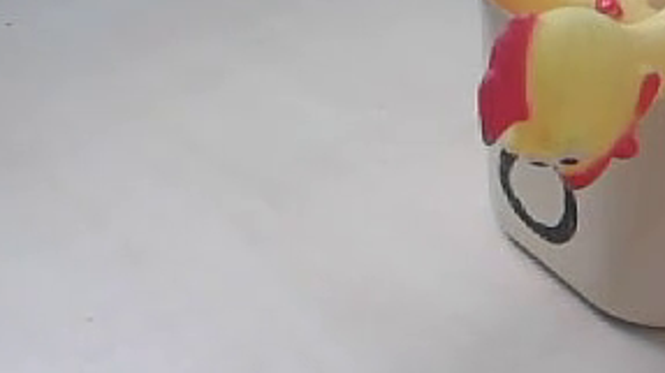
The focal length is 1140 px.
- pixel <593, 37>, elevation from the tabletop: 208 mm
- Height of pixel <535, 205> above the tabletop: 41 mm
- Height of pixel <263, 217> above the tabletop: 0 mm
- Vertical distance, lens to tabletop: 368 mm
